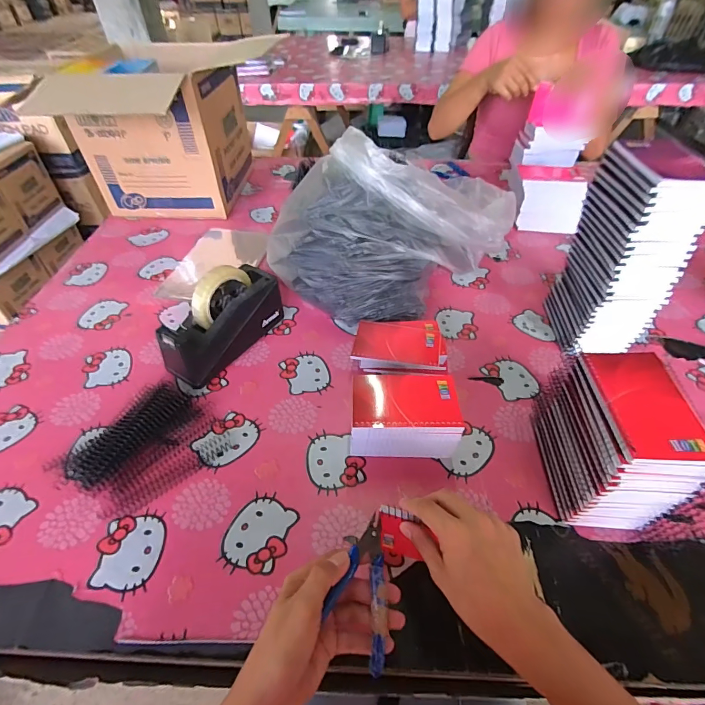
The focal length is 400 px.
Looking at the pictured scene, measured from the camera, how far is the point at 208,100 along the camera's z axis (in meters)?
0.848

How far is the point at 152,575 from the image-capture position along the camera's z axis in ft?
1.427

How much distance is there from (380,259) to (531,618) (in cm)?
50.8

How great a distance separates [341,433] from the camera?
21.88 inches

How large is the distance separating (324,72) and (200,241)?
178.9 cm

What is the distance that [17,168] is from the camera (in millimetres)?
1837

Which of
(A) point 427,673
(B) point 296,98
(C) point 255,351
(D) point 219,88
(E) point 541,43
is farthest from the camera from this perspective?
(B) point 296,98

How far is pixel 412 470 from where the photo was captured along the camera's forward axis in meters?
0.524

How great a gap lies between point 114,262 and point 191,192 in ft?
0.786

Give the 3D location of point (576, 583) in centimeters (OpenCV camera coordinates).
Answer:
(23.9, 24.7, 42.7)

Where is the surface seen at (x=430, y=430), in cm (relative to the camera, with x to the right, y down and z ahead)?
(9.2, 9.3, 47.5)

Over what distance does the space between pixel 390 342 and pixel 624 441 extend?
33.4 cm

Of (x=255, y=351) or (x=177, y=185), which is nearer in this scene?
(x=255, y=351)

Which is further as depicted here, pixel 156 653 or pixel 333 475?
pixel 333 475

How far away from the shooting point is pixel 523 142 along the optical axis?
3.319 ft

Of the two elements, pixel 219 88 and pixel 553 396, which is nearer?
pixel 553 396

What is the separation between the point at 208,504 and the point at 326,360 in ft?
0.897

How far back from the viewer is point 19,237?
1.886 m

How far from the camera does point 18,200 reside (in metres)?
1.841

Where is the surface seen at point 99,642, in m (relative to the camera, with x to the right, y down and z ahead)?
(-0.248, 0.284, 0.391)

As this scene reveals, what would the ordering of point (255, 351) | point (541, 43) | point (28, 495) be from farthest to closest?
point (541, 43) → point (255, 351) → point (28, 495)

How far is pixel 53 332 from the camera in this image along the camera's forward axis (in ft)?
2.327

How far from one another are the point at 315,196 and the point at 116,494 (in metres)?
0.509
